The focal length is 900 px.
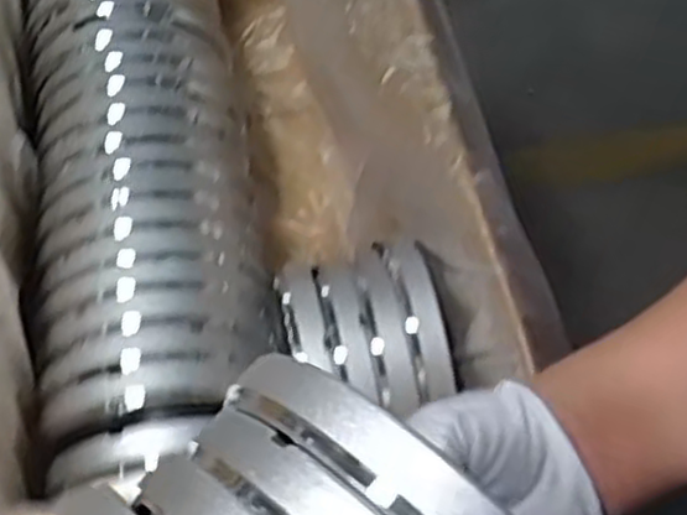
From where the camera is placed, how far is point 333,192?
649 mm

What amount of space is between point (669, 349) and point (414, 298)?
0.155m

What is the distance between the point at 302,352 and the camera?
48.2 cm

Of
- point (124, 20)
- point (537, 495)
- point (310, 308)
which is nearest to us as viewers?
point (537, 495)

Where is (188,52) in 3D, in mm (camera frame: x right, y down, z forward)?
(-100, -132, 561)

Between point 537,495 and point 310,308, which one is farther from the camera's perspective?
point 310,308

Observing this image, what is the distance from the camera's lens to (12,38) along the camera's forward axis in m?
0.542

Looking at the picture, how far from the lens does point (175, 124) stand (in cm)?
53.2

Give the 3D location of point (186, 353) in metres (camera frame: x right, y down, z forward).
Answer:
(-0.083, 0.049, 0.468)

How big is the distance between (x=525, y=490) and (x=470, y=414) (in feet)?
0.107

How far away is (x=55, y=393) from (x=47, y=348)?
0.025m

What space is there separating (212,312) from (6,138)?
0.509 feet

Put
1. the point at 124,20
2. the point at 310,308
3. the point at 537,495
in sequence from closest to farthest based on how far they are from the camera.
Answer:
the point at 537,495, the point at 310,308, the point at 124,20

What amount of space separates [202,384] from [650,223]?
106.4 cm

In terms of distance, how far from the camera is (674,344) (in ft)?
1.230

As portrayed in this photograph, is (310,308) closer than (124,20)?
Yes

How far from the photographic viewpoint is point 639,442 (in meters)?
0.359

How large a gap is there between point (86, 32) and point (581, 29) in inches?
45.22

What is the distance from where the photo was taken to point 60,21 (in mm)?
562

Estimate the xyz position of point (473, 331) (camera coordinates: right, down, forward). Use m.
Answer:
(0.063, 0.035, 0.460)

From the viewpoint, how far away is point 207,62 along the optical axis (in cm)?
56.7

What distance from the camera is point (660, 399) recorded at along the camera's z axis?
367 millimetres
